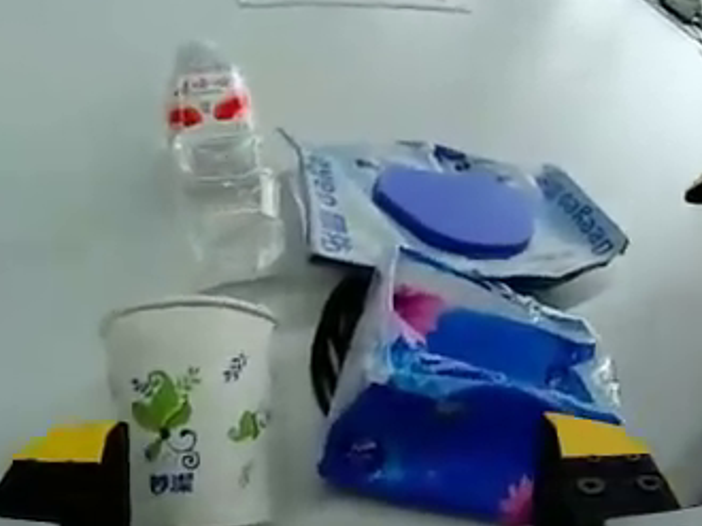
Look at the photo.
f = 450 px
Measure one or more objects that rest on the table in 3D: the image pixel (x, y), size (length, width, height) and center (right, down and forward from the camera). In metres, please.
- clear plastic bottle: [226, 188], [0.152, 0.046, 0.056], [-0.079, -0.063, 0.240] m

